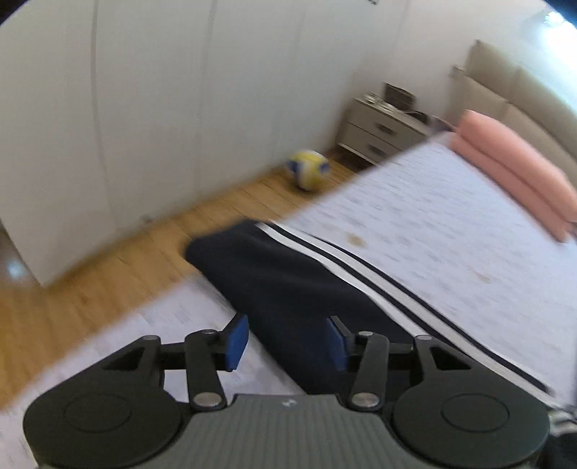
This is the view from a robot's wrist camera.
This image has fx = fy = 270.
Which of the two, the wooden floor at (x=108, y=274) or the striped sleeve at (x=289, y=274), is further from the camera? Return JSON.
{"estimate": "wooden floor"}
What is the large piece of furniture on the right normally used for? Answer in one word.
Sleeping
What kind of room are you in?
I am in a bedroom.
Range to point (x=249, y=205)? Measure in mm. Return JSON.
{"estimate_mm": 1205}
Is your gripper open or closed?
My gripper is open, with a gap between its two fingers.
